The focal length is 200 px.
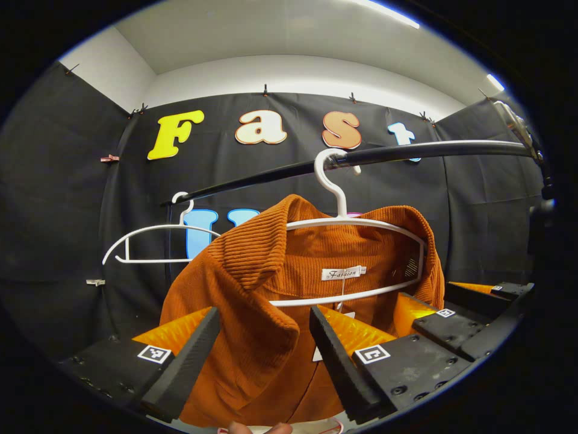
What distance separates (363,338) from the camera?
3.40 inches

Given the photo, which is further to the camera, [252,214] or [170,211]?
[252,214]

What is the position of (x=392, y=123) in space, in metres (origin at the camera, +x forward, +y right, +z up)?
(0.889, 0.634, 0.618)

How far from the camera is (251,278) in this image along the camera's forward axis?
140mm

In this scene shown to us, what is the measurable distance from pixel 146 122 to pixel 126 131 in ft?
0.50

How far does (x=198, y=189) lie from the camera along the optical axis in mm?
748

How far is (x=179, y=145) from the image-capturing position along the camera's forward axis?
76.2 cm

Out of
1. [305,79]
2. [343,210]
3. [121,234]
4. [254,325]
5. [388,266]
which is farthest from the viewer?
[305,79]

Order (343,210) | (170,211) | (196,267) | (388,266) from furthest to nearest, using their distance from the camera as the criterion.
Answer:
(170,211)
(388,266)
(343,210)
(196,267)

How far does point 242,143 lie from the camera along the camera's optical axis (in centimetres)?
80.5

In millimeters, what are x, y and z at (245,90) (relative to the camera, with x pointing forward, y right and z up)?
(1096, -276, 1059)

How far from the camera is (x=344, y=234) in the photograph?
0.767 ft

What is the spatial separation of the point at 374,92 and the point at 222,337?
5.470ft

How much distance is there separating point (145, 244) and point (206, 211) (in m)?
0.36

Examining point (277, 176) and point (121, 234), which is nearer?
point (277, 176)

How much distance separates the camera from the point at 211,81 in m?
1.14

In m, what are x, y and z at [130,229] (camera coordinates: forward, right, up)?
(0.681, -0.739, -0.068)

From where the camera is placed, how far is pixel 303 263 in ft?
0.72

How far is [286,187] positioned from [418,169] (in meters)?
0.71

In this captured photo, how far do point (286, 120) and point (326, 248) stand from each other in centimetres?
85.9

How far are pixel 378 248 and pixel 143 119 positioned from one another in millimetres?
1325

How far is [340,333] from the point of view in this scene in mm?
97

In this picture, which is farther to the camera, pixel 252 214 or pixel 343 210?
pixel 252 214
